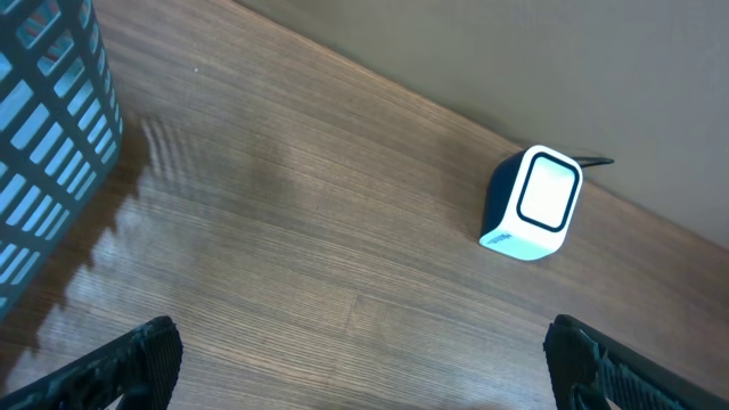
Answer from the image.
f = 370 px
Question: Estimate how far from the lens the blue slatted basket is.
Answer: 0.231 metres.

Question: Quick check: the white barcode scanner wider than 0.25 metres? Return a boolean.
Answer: False

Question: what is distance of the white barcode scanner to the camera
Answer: 0.427 metres.

